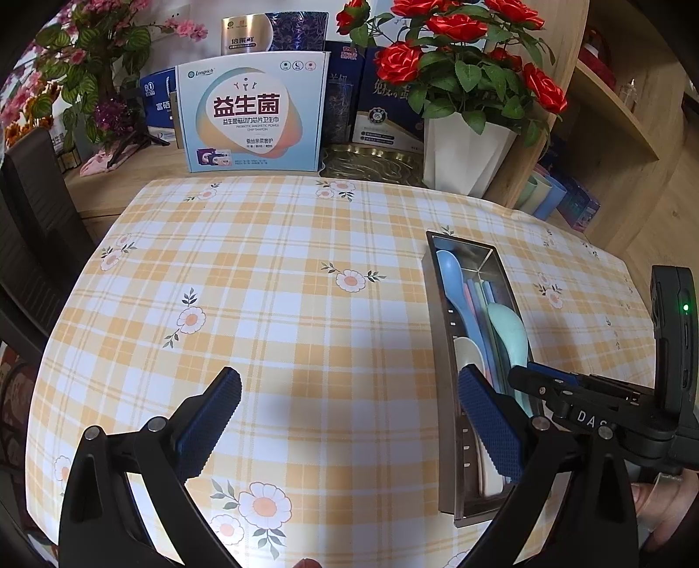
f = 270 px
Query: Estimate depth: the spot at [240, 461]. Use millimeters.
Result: 158 mm
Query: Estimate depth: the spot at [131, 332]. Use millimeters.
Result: 202 mm
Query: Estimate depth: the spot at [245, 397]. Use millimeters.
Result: 191 mm
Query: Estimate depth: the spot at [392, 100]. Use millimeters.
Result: 500 mm
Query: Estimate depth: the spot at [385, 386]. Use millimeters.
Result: 214 mm
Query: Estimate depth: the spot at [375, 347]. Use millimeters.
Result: 236 mm
